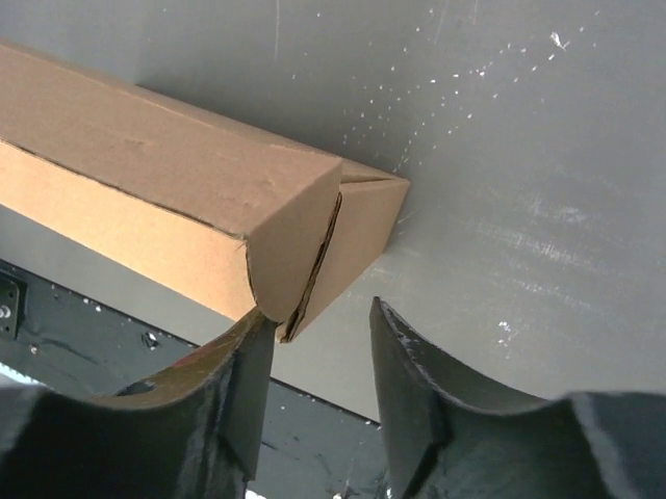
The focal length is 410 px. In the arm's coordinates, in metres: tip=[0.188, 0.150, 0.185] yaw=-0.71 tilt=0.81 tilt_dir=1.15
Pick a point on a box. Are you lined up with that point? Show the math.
Box: at (232, 213)
Going straight down, the gripper lands at: (391, 256)
Offset right in the picture ≈ -0.024 m
Offset up in the picture ≈ 0.034 m
Picture right, in the arm's axes = (cos(yaw), sin(yaw)) = (cos(-0.71), sin(-0.71)) = (0.758, -0.652)
Picture up, in the arm's axes = (-sin(yaw), cos(yaw)) = (0.652, 0.758)
Move = offset right × picture right + offset up × picture up = -0.024 × (0.758, -0.652) + 0.034 × (0.652, 0.758) = (0.004, 0.041) m
New position = tip + move = (0.188, 0.150) + (0.004, 0.041) = (0.192, 0.191) m
Length of the move = √(0.004² + 0.041²) = 0.041 m
Lined up (within 0.02 m)? 0.041 ≥ 0.02, so no
